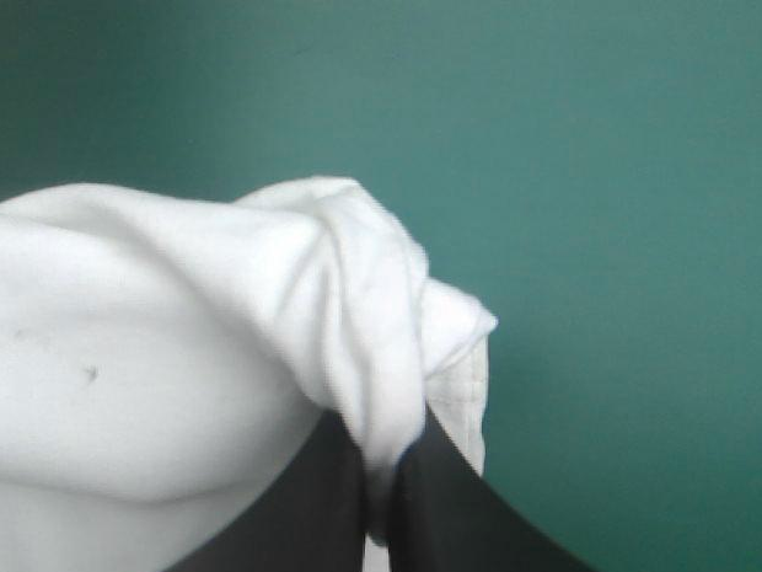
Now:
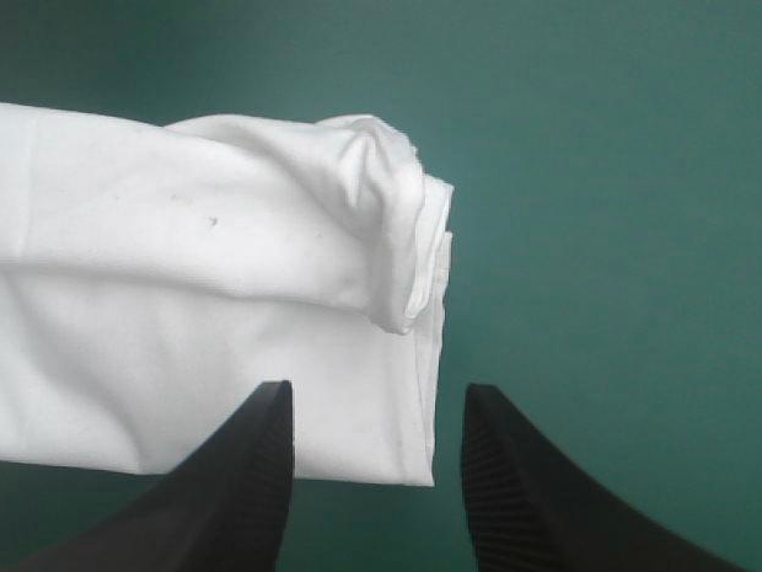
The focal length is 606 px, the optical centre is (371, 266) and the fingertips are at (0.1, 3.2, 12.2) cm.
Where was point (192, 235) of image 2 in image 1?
[57, 400]
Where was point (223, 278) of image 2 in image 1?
[117, 477]
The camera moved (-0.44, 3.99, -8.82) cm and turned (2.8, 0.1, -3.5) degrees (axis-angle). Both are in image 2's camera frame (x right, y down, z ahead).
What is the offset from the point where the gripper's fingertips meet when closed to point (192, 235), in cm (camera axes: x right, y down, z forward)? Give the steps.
Match in image 1: (57, 400)
Lens distortion: small
Corrected for the turn = (57, 400) rotated by (-2.8, -0.1, 3.5) degrees = (43, 412)
Parallax in y = 412 - 235 = 177 px
Pixels from centre = 412 - 266 = 146 px
Depth = (focal length * move down - pixels from centre * move ahead) / parallax = (606 * 3.99 - 146 * (-8.82)) / 177 = (2417.94 - (-1287.72)) / 177 = 3705.66 / 177 = 20.9 cm
Right of the camera = (x - centre x) * depth / focal length = (192 - 371) * 20.9 / 606 = -6.2 cm
Down from the camera = (y - centre y) * depth / focal length = (235 - 266) * 20.9 / 606 = -1.1 cm
From the fingertips = (right, down, depth) - fingertips = (-6.2, -1.1, 20.9) - (0.1, 3.2, 12.2) = (-6.3, -4.3, 8.7) cm
Between the fingers? no
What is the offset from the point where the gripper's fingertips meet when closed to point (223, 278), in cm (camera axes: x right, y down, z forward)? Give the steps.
Match in image 1: (117, 477)
Lens distortion: small
Corrected for the turn = (117, 477) rotated by (-2.8, -0.1, 3.5) degrees = (98, 495)
Parallax in y = 495 - 278 = 217 px
Pixels from centre = 495 - 266 = 229 px
Depth = (focal length * move down - pixels from centre * move ahead) / parallax = (606 * 3.99 - 229 * (-8.82)) / 217 = (2417.94 - (-2019.78)) / 217 = 4437.72 / 217 = 20.5 cm
Right of the camera = (x - centre x) * depth / focal length = (223 - 371) * 20.5 / 606 = -5.0 cm
Down from the camera = (y - centre y) * depth / focal length = (278 - 266) * 20.5 / 606 = 0.4 cm
From the fingertips = (right, down, depth) - fingertips = (-5.0, 0.4, 20.5) - (0.1, 3.2, 12.2) = (-5.1, -2.8, 8.3) cm
Between the fingers? no
